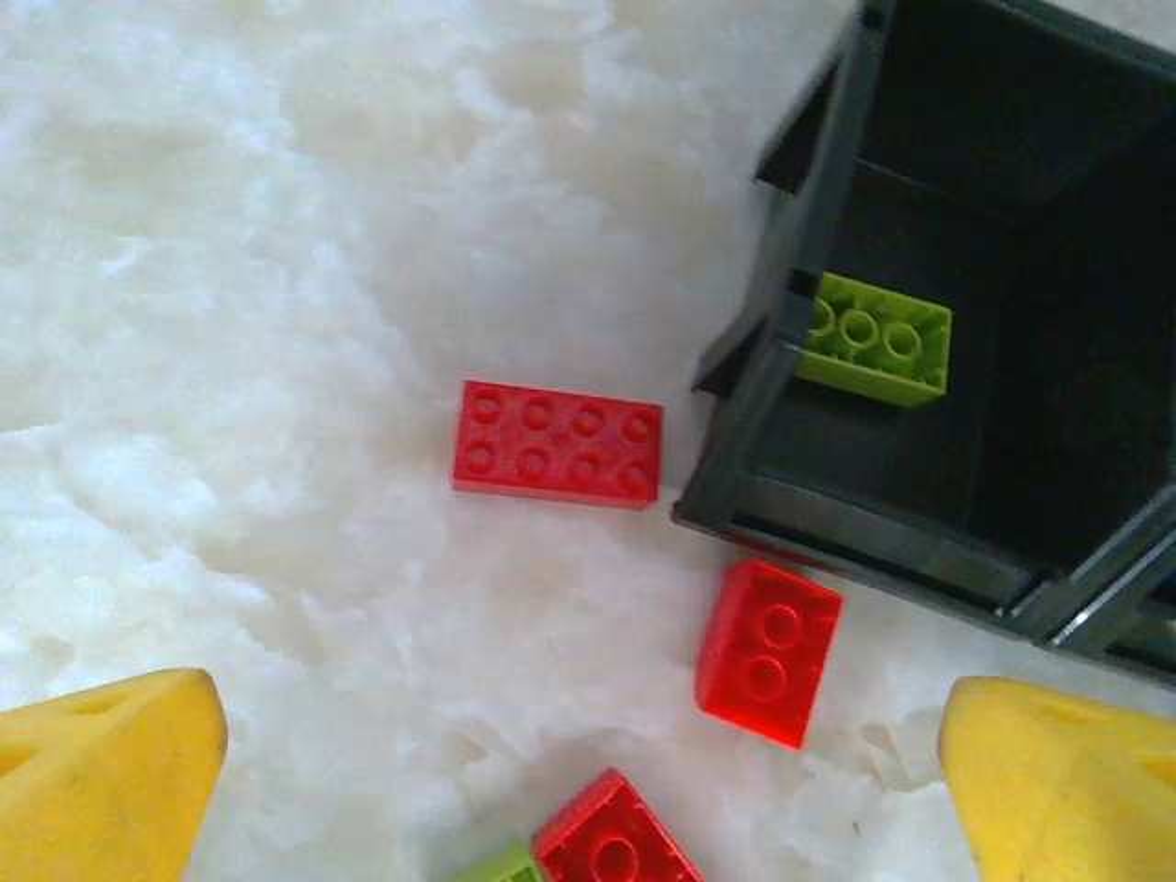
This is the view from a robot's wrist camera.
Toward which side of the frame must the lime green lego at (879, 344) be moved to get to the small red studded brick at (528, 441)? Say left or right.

left

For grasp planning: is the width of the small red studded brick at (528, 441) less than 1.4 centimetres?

No.

